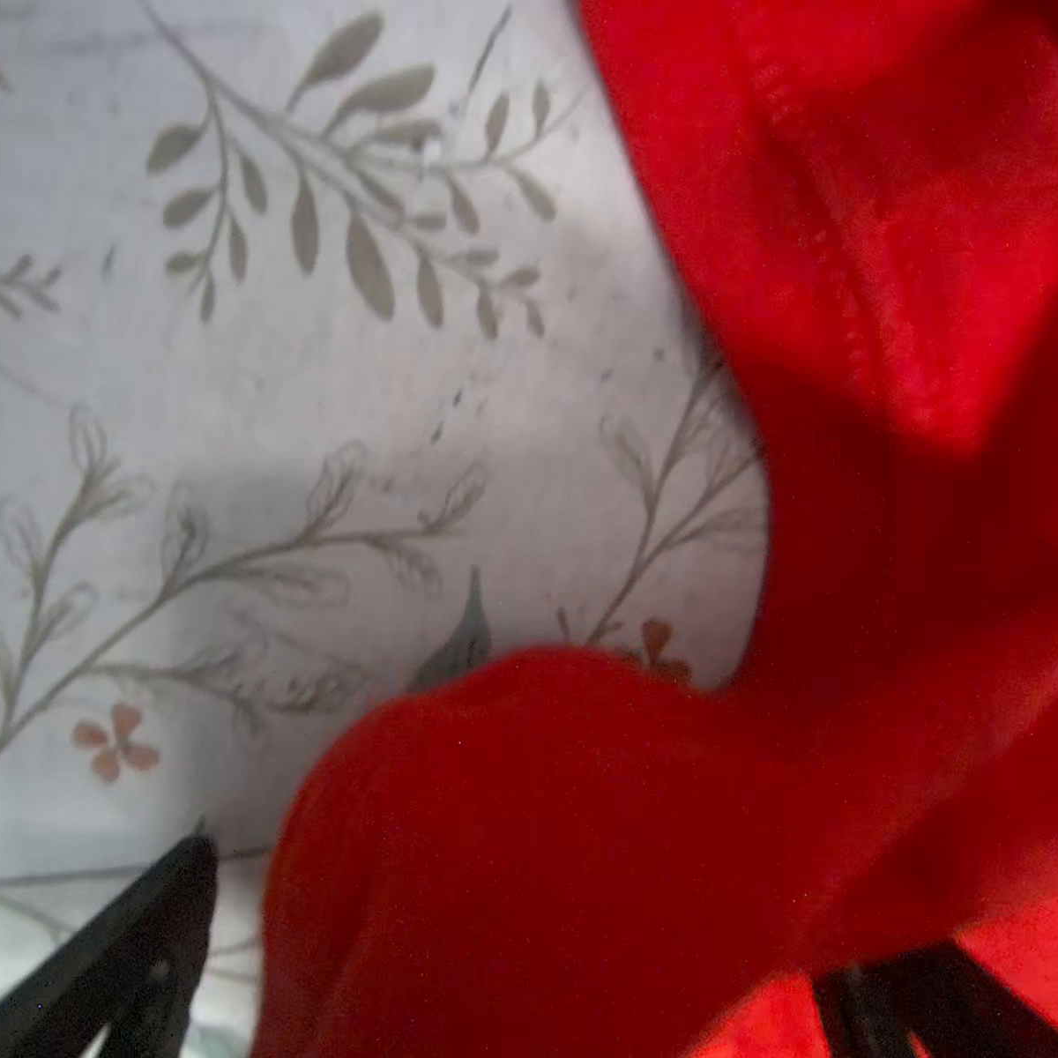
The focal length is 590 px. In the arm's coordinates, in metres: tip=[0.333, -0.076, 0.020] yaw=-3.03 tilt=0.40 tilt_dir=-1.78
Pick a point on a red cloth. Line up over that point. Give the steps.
Red cloth: pixel (1004, 218)
Where the gripper would land: (490, 838)
Error right in the image ≈ 0.061 m
Error up in the image ≈ 0.088 m
Image right, in the arm's axes = (cos(yaw), sin(yaw)) = (cos(-3.03), sin(-3.03)) = (-0.994, -0.111)
Image up, in the arm's axes = (-sin(yaw), cos(yaw)) = (0.111, -0.994)
Move = error right × image right + error up × image up = 0.061 × (-0.994, -0.111) + 0.088 × (0.111, -0.994) = (-0.051, -0.094) m
Target = tip + move = (0.333, -0.076) + (-0.051, -0.094) = (0.282, -0.170) m
Length of the move = √((-0.051)² + (-0.094)²) = 0.107 m
Lined up before the move (within 0.02 m)? 0.107 ≥ 0.02, so no
